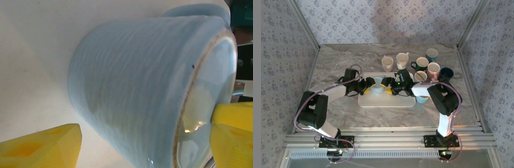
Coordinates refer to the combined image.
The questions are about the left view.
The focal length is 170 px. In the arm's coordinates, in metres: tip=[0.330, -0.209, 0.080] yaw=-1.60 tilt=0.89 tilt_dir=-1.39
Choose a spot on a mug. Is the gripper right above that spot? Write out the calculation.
Mug: at (137, 90)
Where the gripper would land: (82, 100)
Gap right in the image ≈ -0.008 m (measured parallel to the ground, though from here the point appears right of the landing spot)
Gap up in the image ≈ 0.028 m
Image right, in the arm's axes = (cos(yaw), sin(yaw)) = (cos(-1.60), sin(-1.60)) = (-0.029, -1.000)
Image up, in the arm's axes = (-sin(yaw), cos(yaw)) = (1.000, -0.029)
Move = gap right · image right + gap up · image up = -0.008 · (-0.029, -1.000) + 0.028 · (1.000, -0.029) = (0.028, 0.007) m
Target = tip + move = (0.330, -0.209) + (0.028, 0.007) = (0.358, -0.202) m
Distance to move = √(0.028² + 0.007²) = 0.029 m
Lined up (within 0.02 m)? 0.029 ≥ 0.02, so no
